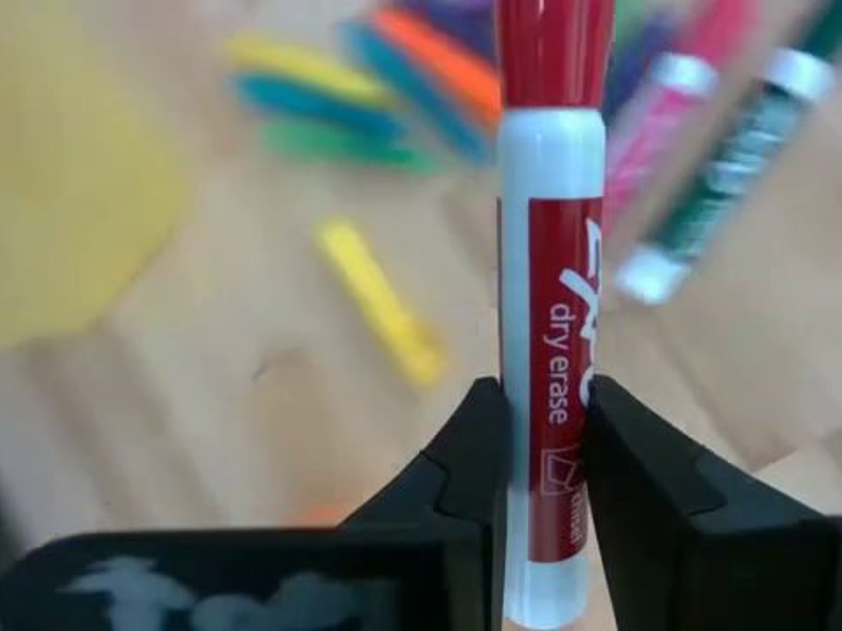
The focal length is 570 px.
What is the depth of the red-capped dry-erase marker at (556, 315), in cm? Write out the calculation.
Actual size ≈ 1.6 cm
Opposite edges: (500, 315), (597, 315)
Size in the image = 597 − 500 = 97 px
Depth = focal length × actual size ÷ size in the image = 570 × 1.6 ÷ 97 = 9.4 cm
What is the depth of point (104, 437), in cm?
30.6
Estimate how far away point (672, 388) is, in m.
0.216
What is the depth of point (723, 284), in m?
0.209
